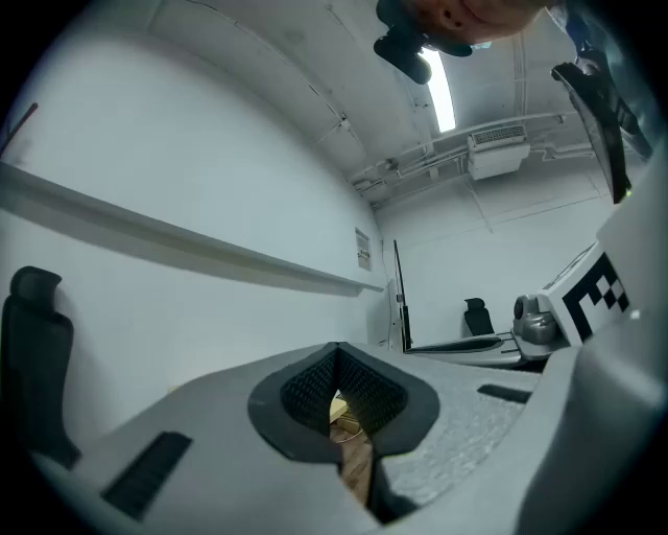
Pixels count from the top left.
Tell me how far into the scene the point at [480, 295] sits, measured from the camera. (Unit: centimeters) 175
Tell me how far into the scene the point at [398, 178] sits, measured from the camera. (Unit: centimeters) 222
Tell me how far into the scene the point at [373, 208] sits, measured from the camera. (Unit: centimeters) 293
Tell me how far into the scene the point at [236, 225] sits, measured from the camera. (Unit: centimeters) 80
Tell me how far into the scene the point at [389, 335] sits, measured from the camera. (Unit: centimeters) 225
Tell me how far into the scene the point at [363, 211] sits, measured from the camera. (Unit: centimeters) 252
